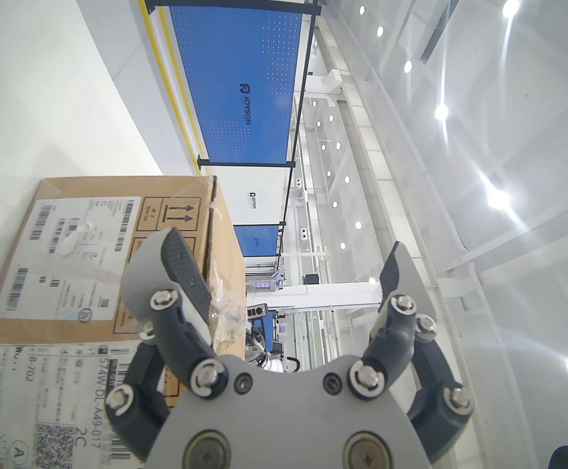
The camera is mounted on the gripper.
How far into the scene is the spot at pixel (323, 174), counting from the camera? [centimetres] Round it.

It's roughly 857 centimetres from the lens.

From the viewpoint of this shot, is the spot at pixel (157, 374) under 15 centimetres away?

yes

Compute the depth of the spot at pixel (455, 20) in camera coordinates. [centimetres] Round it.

Somewhere near 361 centimetres.

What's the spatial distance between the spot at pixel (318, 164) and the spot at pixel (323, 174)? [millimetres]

Straight line: 483 millimetres.

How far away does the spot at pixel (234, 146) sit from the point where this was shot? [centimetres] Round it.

It's about 234 centimetres away.

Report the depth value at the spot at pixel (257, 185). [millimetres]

2876 millimetres or so.

